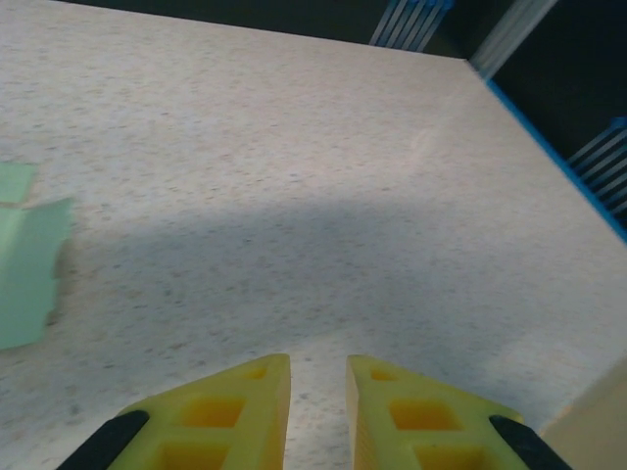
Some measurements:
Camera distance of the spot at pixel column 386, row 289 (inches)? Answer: 13.5
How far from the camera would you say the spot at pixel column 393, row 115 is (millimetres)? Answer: 518
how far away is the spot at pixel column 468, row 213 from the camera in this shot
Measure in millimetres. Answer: 457
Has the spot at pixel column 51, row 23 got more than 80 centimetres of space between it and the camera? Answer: no
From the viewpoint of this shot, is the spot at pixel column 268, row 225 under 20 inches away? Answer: yes
